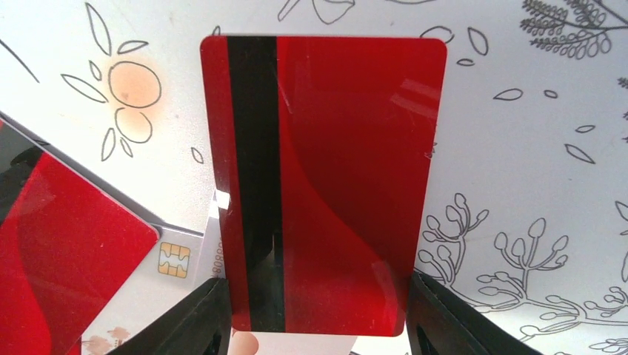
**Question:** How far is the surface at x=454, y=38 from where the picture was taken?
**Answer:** 2.6 inches

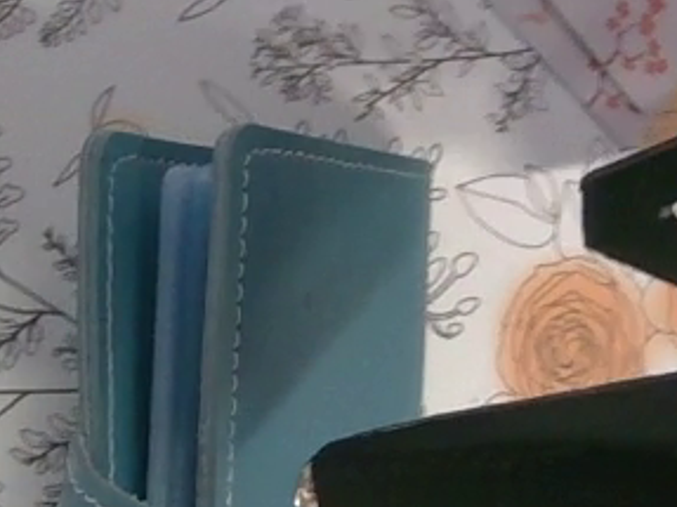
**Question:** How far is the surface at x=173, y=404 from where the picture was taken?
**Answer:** 5.1 inches

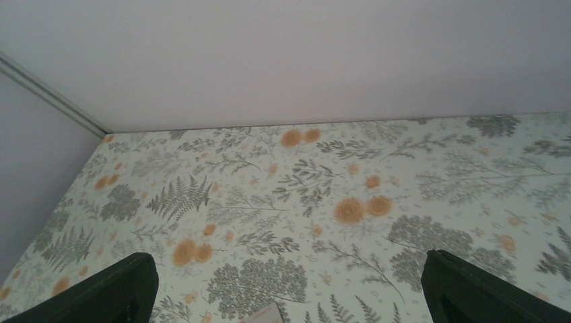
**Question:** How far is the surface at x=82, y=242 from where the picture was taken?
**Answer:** 23.6 inches

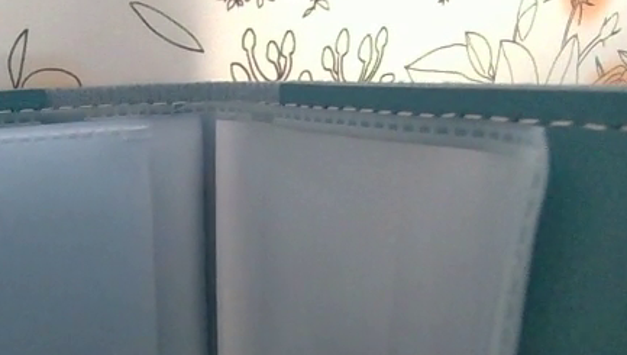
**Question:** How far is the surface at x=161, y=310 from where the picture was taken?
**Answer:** 4.2 inches

